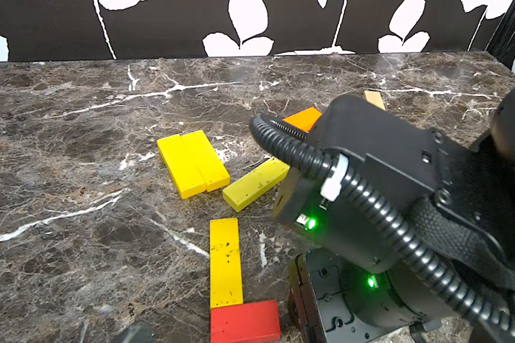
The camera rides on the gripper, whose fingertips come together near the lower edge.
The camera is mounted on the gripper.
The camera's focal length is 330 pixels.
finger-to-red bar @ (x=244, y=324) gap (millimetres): 221
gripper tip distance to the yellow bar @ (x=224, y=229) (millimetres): 272
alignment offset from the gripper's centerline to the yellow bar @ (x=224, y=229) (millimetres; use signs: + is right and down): (-87, 141)
